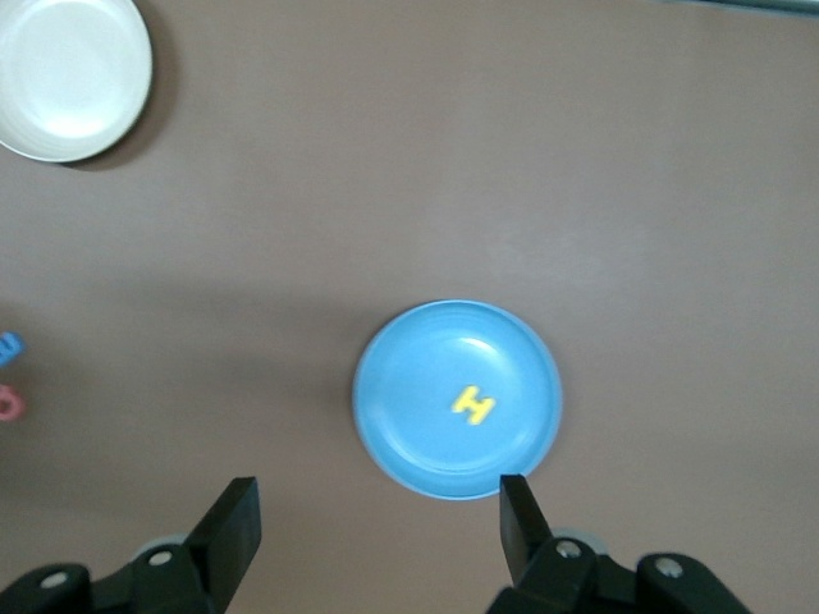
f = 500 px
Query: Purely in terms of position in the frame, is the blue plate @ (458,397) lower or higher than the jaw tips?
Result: higher
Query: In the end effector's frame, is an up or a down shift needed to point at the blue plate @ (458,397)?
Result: down
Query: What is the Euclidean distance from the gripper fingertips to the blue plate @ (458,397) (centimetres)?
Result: 33.7
